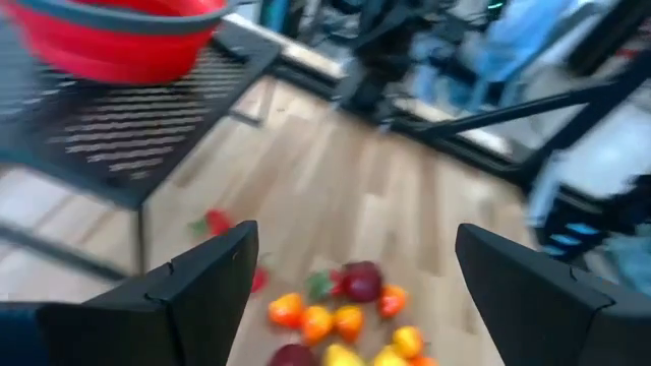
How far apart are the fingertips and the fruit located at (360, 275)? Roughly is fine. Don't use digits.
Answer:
Twenty-eight centimetres.
